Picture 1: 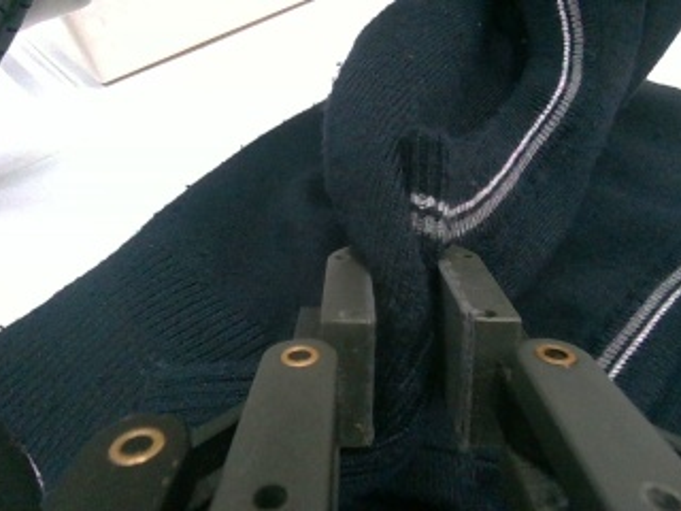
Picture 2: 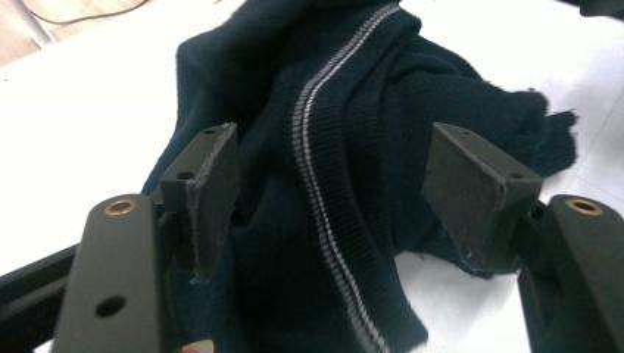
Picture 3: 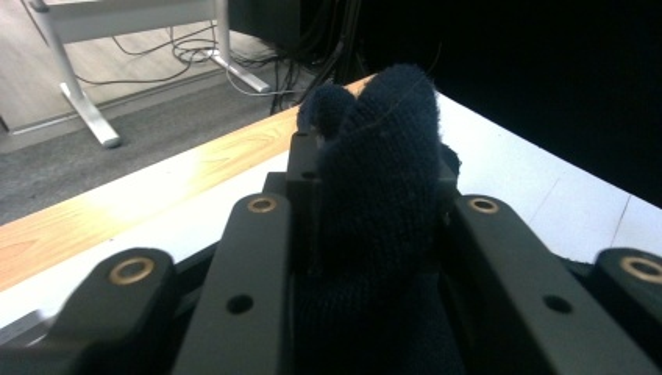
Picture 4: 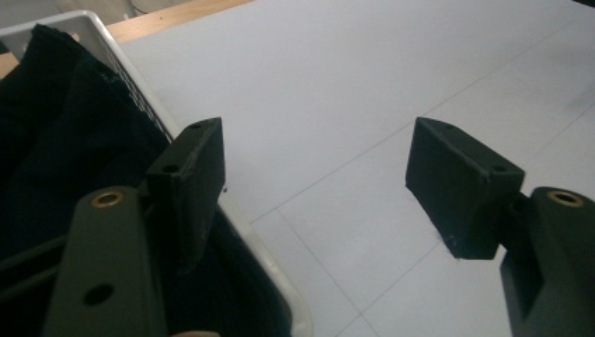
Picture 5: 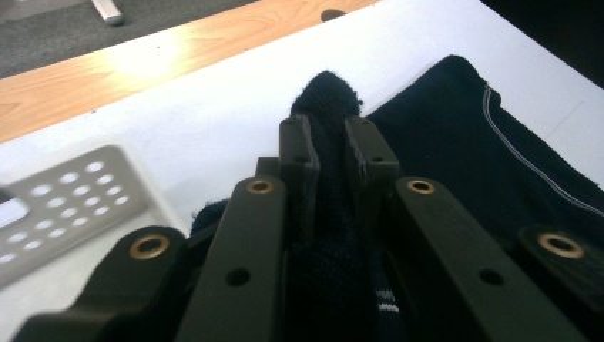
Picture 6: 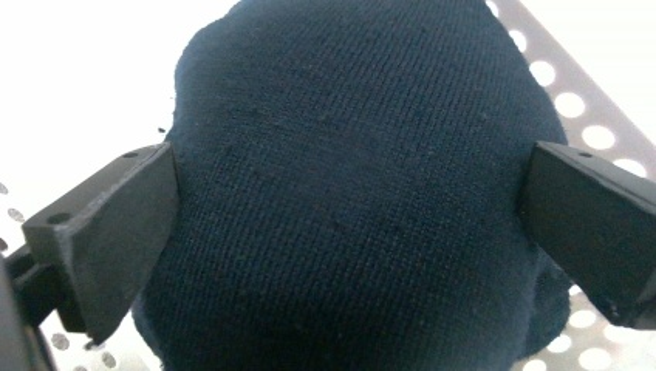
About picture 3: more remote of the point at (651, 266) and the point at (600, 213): The point at (600, 213)
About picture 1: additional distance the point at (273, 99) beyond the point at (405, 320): 8.4 inches
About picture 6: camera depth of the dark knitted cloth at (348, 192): 3.6 inches
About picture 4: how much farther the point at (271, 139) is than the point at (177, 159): 7.5 inches
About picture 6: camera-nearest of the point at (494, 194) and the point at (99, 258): The point at (99, 258)
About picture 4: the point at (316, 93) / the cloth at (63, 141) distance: 8.6 inches
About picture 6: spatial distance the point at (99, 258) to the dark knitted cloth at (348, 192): 2.3 inches
